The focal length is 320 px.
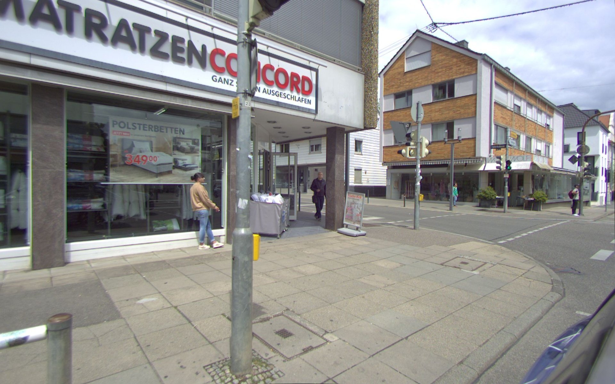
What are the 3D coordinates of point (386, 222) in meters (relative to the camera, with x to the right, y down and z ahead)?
(2.96, 1.19, 11.34)

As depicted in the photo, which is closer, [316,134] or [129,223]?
[129,223]

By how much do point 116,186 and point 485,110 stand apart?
71.4 ft

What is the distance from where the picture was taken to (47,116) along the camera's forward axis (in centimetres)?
484

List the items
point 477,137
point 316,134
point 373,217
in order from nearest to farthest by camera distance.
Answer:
point 316,134 → point 373,217 → point 477,137

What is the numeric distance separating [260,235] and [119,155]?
3.47 m

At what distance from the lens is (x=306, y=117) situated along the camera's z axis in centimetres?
812

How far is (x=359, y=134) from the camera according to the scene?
104 ft

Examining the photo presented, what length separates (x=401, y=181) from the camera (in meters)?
28.0

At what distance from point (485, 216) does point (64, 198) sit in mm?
15636

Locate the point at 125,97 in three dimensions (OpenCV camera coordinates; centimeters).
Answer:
(-314, -154, 561)

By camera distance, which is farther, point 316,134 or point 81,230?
point 316,134

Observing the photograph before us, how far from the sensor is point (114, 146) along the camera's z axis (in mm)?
5721

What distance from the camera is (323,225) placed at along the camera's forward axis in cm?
966

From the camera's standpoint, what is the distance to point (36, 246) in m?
4.78

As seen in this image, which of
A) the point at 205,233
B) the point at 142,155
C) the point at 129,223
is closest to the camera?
the point at 142,155

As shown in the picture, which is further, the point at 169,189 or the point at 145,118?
the point at 169,189

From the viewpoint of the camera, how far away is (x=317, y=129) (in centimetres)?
969

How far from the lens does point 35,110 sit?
472cm

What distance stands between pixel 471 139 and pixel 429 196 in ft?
22.0

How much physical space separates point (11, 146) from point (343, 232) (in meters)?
7.10

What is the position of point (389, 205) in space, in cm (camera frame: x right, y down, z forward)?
(571, 108, 2105)

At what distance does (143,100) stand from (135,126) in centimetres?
51
